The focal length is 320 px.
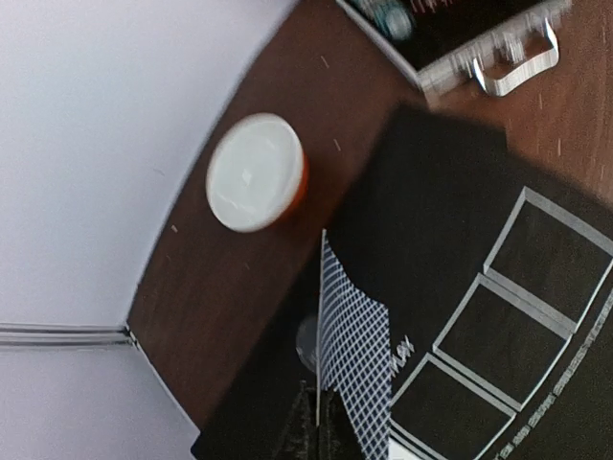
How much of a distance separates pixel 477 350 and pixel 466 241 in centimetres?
8.9

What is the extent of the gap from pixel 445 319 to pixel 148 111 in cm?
42.3

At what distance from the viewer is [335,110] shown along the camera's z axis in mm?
331

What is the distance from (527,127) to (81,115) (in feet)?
1.581

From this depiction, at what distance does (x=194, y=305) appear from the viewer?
0.395 m

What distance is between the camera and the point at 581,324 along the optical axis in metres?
0.186

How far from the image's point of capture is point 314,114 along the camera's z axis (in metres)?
0.344

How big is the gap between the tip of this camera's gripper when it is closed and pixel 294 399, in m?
0.231

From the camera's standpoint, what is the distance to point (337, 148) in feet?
1.060

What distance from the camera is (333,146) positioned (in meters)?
0.326

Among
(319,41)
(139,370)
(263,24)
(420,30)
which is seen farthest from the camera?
(139,370)

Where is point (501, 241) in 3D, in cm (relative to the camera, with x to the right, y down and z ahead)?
(14.6, 0.2, 22.5)

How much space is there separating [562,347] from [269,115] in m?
0.393

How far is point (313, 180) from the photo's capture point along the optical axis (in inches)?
13.05

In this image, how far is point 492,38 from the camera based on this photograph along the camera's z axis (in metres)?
0.225

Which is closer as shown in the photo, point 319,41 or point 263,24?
point 319,41

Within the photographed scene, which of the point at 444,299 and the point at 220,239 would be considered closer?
the point at 444,299

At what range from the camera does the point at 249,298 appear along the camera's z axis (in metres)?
0.351

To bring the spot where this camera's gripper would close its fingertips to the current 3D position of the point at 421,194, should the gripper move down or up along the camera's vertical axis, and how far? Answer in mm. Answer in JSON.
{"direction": "up", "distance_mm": 91}

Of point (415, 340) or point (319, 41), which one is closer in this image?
point (415, 340)

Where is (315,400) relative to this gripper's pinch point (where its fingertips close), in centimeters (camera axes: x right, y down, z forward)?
(-0.1, -0.5, -0.5)

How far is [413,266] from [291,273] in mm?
126

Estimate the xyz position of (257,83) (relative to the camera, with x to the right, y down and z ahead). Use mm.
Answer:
(-80, -213, 401)

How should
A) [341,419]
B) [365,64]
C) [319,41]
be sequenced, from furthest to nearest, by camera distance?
[319,41] → [365,64] → [341,419]

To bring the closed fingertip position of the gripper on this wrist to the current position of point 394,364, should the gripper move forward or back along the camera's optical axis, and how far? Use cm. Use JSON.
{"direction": "forward", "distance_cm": 16.4}

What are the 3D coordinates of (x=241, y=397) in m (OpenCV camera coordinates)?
(-0.083, 0.177, 0.327)

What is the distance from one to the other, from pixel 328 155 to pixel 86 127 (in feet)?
0.996
